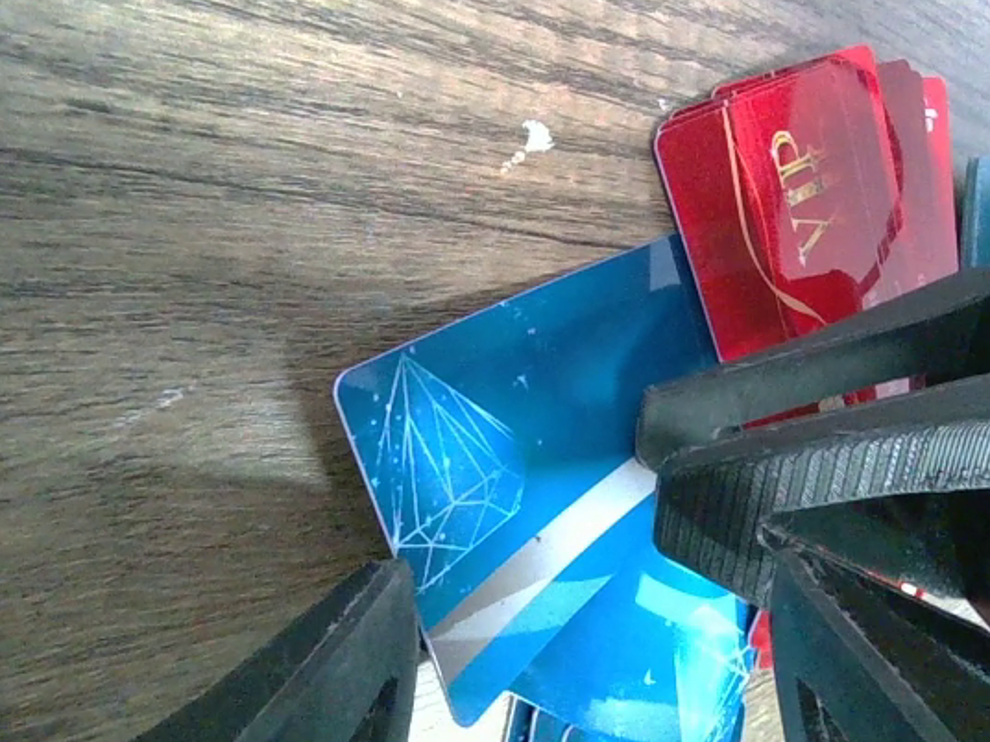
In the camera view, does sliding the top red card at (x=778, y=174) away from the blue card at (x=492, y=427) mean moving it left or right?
Right.
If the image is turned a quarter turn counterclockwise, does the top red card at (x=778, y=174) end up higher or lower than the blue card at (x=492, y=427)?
Higher.
